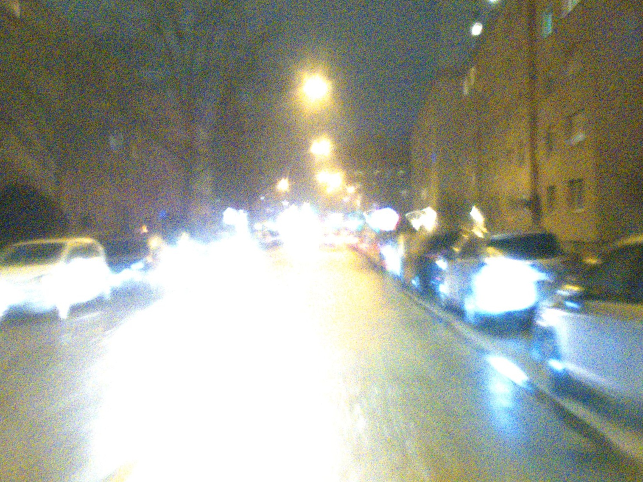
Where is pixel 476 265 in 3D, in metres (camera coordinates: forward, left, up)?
(11.08, -2.53, -0.38)

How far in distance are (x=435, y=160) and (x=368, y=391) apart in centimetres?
5938

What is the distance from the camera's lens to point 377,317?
12.8 m

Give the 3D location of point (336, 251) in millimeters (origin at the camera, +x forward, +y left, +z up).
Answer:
(54080, -1151, -775)

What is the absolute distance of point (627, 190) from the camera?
87.5 ft

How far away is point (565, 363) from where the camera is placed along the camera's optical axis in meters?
6.44

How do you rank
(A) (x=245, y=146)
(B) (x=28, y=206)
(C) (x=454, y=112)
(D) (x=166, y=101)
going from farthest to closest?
(C) (x=454, y=112)
(A) (x=245, y=146)
(B) (x=28, y=206)
(D) (x=166, y=101)

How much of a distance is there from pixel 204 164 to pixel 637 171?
106 feet

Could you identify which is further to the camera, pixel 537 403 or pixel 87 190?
pixel 87 190

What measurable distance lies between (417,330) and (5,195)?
79.6 ft

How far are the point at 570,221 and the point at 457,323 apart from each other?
21246 mm

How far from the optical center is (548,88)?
112ft

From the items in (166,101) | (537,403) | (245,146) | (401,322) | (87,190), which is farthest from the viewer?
(87,190)

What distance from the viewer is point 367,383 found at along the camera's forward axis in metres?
7.10

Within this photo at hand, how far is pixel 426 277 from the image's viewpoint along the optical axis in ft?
52.3

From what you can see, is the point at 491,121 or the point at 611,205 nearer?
the point at 611,205

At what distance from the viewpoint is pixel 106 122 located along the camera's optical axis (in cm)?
2552

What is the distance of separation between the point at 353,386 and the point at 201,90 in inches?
1830

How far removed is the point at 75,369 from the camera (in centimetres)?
754

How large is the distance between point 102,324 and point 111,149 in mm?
15618

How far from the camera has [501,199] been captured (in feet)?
135

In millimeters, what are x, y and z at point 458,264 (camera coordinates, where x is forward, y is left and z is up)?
(13042, -2631, -427)
